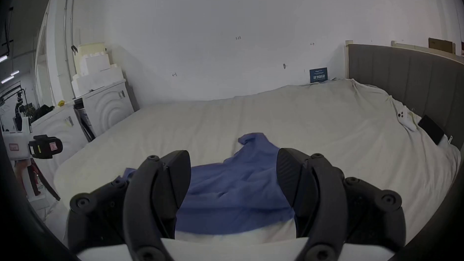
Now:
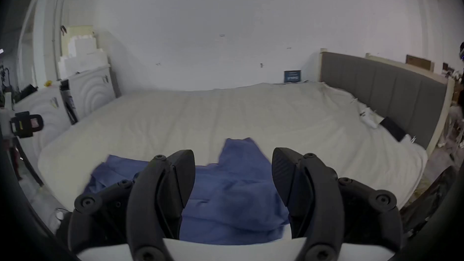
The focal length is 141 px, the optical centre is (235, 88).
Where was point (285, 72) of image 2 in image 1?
[311, 71]
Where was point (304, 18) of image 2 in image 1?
[323, 10]
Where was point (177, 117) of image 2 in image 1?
[195, 131]
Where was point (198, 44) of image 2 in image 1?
[214, 50]
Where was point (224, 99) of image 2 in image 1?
[247, 107]
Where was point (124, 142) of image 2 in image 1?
[137, 162]
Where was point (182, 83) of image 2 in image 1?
[201, 92]
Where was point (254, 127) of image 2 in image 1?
[282, 141]
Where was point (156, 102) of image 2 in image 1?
[173, 114]
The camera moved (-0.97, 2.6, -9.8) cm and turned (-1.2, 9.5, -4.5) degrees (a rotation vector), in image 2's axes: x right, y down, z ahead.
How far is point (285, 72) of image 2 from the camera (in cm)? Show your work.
In image 1: (311, 71)
Lens distortion: too large to triangulate
Depth by eye ~ 128.3 cm
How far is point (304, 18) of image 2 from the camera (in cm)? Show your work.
In image 1: (323, 10)
Lens distortion: too large to triangulate
Depth by eye ~ 113.9 cm
